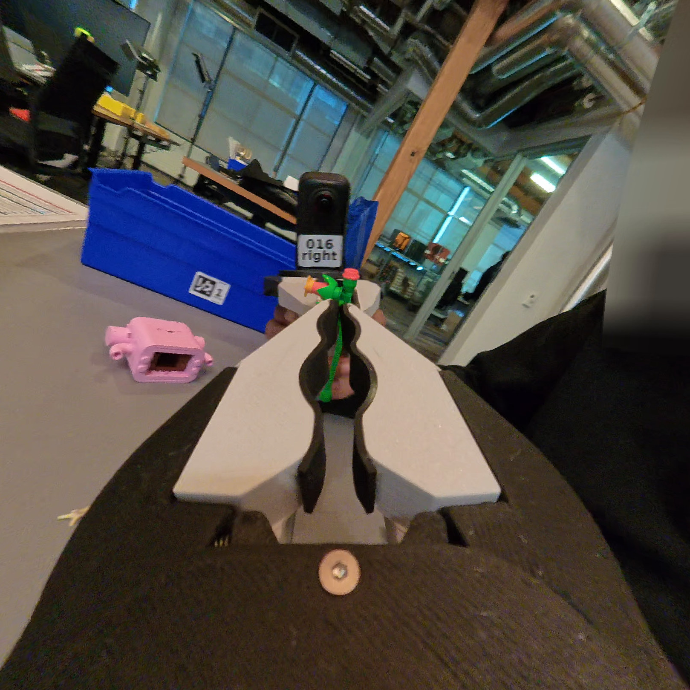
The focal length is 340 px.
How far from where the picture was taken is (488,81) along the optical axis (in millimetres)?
3241

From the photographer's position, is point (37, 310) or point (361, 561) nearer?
point (361, 561)

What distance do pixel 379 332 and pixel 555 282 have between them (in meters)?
3.485

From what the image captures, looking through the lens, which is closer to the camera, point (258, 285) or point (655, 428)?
point (655, 428)

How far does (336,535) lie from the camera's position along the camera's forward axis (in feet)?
0.758

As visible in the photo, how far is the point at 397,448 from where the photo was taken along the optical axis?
74 mm

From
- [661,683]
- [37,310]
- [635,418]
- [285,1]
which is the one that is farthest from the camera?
[285,1]

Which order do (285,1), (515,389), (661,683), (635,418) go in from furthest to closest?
1. (285,1)
2. (515,389)
3. (635,418)
4. (661,683)

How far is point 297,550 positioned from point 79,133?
2656 millimetres

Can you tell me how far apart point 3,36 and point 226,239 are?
0.232 m

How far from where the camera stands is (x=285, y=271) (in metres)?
0.276

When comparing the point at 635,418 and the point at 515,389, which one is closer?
the point at 635,418

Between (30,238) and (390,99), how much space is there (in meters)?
5.074

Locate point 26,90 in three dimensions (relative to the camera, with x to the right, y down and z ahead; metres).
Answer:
(-1.809, -1.444, 1.921)

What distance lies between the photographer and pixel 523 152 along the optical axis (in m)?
3.609

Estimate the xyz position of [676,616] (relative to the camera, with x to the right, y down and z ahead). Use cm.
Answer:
(22.2, 18.2, 23.3)

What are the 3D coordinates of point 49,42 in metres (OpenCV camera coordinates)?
(-2.107, -2.152, 2.409)

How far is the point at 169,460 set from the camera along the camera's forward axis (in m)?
0.071

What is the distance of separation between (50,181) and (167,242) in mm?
3362

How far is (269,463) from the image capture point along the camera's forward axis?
0.231 ft

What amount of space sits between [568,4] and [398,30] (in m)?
2.196

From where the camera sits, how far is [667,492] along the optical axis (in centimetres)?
26.7

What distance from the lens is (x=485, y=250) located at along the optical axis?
4.688 m
